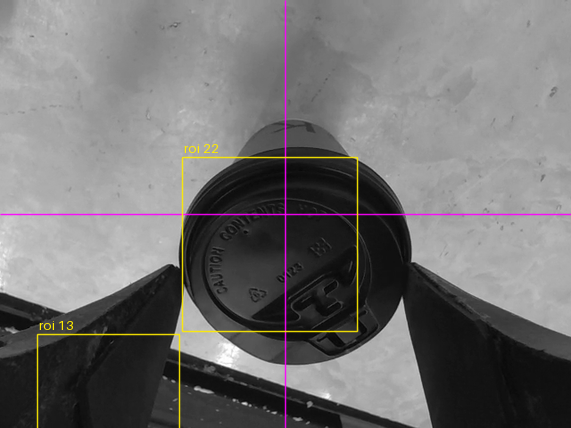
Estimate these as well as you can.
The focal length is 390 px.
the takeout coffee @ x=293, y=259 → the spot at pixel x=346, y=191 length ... 3.0 cm
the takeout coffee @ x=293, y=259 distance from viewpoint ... 13.4 cm
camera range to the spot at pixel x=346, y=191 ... 12.6 cm
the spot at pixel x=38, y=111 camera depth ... 23.0 cm
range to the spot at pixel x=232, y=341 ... 14.9 cm
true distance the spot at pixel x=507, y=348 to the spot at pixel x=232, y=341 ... 10.2 cm
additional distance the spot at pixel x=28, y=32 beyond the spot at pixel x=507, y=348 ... 13.8 cm
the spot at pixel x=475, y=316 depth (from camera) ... 9.0 cm
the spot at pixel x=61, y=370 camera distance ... 7.3 cm
